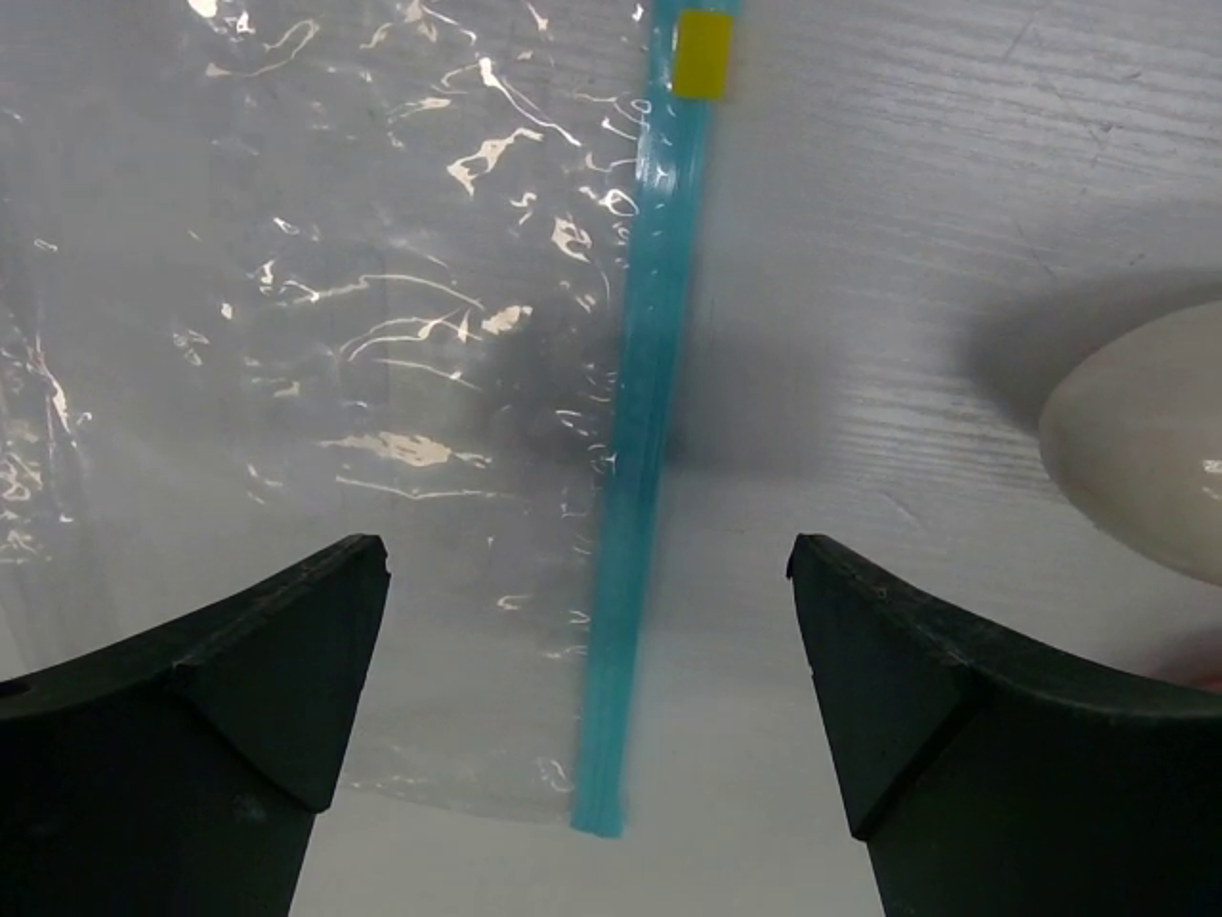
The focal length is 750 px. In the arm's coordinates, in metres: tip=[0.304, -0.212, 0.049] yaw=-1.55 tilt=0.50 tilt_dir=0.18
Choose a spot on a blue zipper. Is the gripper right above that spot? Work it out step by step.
Blue zipper: at (640, 438)
Spot straight below the gripper: (605, 480)
Gap right in the image ≈ 0.008 m
Gap up in the image ≈ 0.011 m
Image right, in the arm's axes = (cos(yaw), sin(yaw)) = (cos(-1.55), sin(-1.55)) = (0.021, -1.000)
Image up, in the arm's axes = (-sin(yaw), cos(yaw)) = (1.000, 0.021)
Move = gap right * image right + gap up * image up = 0.008 * (0.021, -1.000) + 0.011 * (1.000, 0.021) = (0.011, -0.008) m
Target = tip + move = (0.304, -0.212) + (0.011, -0.008) = (0.315, -0.220) m
Distance to move = sqrt(0.011^2 + (-0.008)^2) = 0.014 m
Lined up (within 0.02 m)? 0.014 < 0.02, so yes
